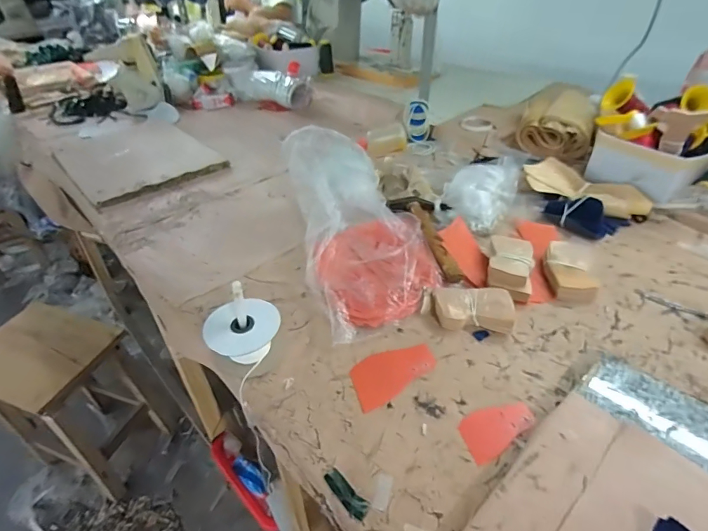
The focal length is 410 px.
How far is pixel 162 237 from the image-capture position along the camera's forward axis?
762 mm

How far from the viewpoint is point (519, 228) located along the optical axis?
0.741m

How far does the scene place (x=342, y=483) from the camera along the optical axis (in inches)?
16.05

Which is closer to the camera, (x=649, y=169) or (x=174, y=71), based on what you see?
(x=649, y=169)

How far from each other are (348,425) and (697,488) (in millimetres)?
335

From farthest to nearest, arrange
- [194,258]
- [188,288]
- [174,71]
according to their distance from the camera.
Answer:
[174,71]
[194,258]
[188,288]

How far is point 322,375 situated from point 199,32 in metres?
1.390

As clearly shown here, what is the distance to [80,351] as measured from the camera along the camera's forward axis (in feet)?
3.140

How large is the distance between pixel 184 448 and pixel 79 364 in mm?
417

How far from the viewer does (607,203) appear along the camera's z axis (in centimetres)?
73.1

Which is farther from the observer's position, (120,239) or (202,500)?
(202,500)

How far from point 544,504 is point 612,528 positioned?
0.181 ft

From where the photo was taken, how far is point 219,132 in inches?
46.40

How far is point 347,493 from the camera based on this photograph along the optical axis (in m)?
0.400

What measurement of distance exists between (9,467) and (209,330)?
3.668 feet

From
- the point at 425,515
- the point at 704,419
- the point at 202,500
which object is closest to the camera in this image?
the point at 425,515

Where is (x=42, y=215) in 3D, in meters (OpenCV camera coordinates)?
(-1.091, -0.175, 1.462)

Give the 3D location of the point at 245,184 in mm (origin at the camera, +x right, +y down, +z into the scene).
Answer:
(-240, -179, 913)

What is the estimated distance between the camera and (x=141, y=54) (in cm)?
125.4

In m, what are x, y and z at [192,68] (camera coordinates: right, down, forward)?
(-0.532, -0.651, 1.369)

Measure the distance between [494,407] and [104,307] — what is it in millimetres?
1584

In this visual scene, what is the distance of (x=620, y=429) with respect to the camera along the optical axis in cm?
42.0

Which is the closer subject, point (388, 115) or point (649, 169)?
point (649, 169)
